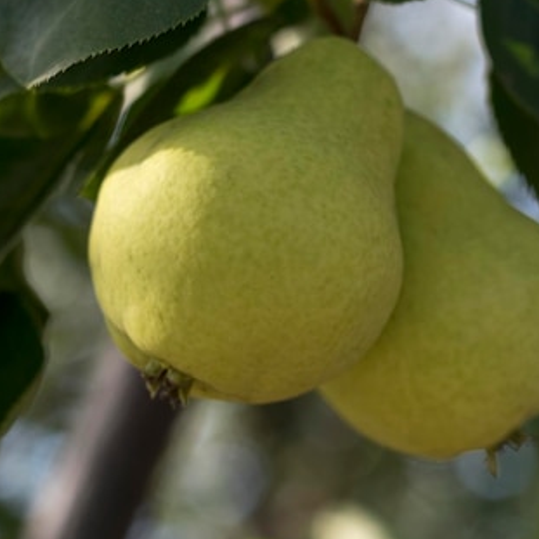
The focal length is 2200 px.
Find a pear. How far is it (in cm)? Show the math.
Location: (255, 233)
Endpoints: (151, 389), (373, 59)
Size in the image = √((373 - 151)² + (389 - 59)²) = 398 px
Physical size ≈ 8.7 cm
Depth = focal length × physical size / size in the image = 2200 × 8.7 / 398 = 48.1 cm
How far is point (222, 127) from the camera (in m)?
0.493
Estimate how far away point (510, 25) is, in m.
0.600
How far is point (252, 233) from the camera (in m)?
0.470
